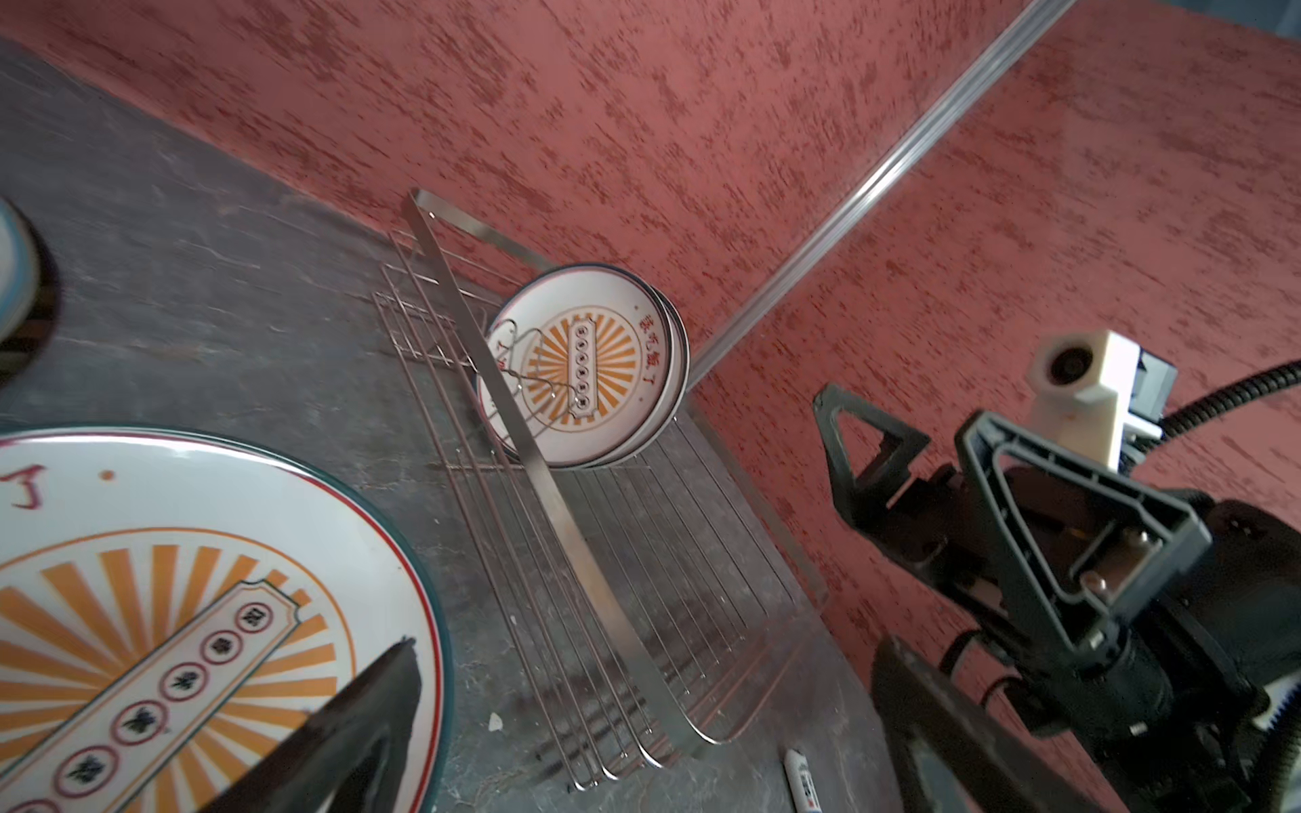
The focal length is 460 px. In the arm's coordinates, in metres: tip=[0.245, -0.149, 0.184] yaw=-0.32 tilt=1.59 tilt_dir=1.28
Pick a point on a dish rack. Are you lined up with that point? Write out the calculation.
Dish rack: at (657, 614)
Spot straight below the gripper: below the image
Offset right in the image ≈ 0.183 m
Offset up in the image ≈ 0.242 m
Image right, in the arm's axes = (cos(yaw), sin(yaw)) = (cos(-0.32), sin(-0.32)) = (0.949, -0.315)
Image up, in the arm's axes = (-sin(yaw), cos(yaw)) = (0.315, 0.949)
Move = offset right * image right + offset up * image up = 0.183 * (0.949, -0.315) + 0.242 * (0.315, 0.949) = (0.250, 0.172) m
Target = tip + move = (0.245, -0.149) + (0.250, 0.172) = (0.495, 0.023) m
Distance to move = sqrt(0.250^2 + 0.172^2) = 0.303 m
Lined up (within 0.02 m)? 0.303 >= 0.02, so no
